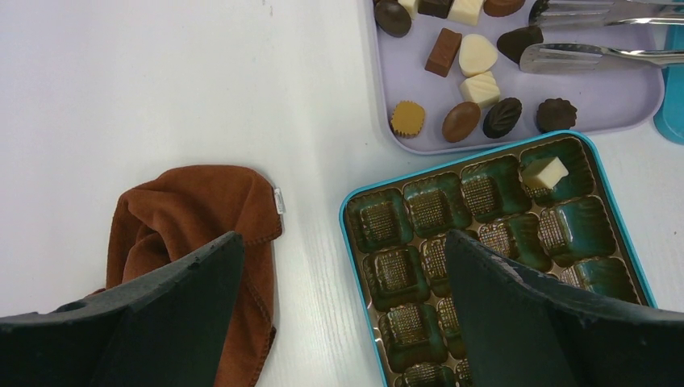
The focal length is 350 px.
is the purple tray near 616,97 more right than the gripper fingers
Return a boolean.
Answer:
true
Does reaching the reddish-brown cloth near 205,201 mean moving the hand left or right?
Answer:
left
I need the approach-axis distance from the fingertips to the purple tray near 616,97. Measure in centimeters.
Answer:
16.1 cm
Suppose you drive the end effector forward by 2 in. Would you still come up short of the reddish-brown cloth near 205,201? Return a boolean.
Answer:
true
